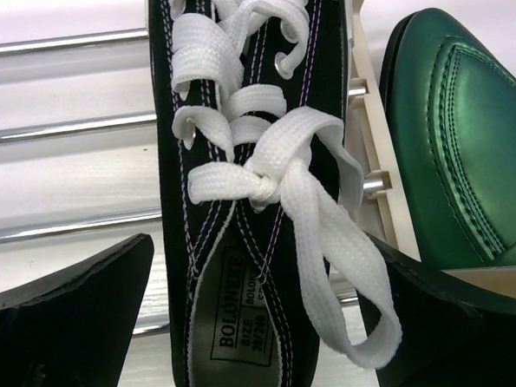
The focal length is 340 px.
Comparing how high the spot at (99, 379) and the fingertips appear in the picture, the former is lower.
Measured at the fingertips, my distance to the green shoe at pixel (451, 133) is 0.12 m.
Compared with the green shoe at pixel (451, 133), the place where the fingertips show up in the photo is lower.
